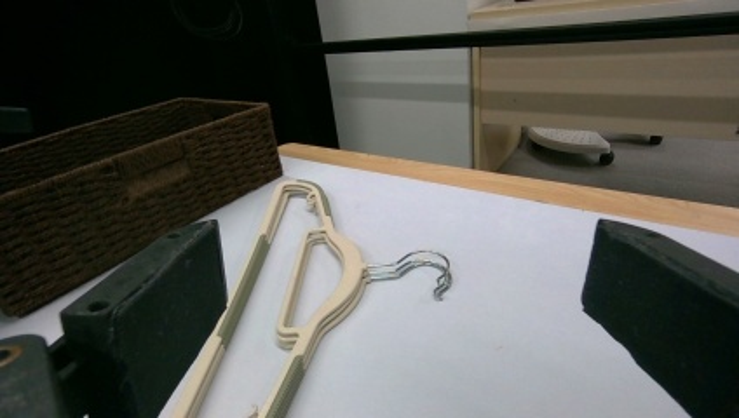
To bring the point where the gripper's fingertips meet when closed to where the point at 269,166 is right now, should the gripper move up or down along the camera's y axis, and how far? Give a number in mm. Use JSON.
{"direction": "up", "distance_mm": 73}

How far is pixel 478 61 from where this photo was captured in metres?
1.454

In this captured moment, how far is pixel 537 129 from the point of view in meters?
1.902

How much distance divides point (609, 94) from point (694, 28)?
46.6 cm

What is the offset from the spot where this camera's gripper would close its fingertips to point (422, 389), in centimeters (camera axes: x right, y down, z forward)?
(2.9, 11.9, 15.0)

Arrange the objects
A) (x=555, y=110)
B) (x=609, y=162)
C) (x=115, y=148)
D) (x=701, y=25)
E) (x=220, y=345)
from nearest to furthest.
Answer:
(x=220, y=345), (x=115, y=148), (x=701, y=25), (x=555, y=110), (x=609, y=162)

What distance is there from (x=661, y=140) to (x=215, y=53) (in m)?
2.053

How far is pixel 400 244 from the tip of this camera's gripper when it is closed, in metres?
0.304

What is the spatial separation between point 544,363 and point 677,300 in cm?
22.4

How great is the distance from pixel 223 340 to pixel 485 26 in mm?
1373

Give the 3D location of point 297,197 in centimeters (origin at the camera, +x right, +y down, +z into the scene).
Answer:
(-10.4, -1.6, 55.1)

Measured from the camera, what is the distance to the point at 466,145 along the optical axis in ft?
5.299

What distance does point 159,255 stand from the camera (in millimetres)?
76

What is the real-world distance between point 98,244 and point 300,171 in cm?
29.9

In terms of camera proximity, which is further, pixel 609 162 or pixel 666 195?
pixel 609 162

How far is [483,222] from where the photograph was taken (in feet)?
1.401

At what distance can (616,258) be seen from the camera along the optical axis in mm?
86

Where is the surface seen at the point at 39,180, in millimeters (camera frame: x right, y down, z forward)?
(-504, -43, 575)

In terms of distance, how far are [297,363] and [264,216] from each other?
24.0cm

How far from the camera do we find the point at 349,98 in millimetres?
1825

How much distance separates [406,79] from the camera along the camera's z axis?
1.616 m

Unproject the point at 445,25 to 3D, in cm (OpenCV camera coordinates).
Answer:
(28.5, -68.3, 140.4)

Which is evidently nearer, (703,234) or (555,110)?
(703,234)

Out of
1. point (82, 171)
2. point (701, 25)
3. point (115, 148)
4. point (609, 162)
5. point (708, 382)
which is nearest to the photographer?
point (708, 382)

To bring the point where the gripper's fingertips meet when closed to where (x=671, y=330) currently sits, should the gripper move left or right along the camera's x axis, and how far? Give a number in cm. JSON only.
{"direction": "right", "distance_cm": 5.1}

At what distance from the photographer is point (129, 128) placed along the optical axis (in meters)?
0.654

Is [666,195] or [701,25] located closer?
[701,25]
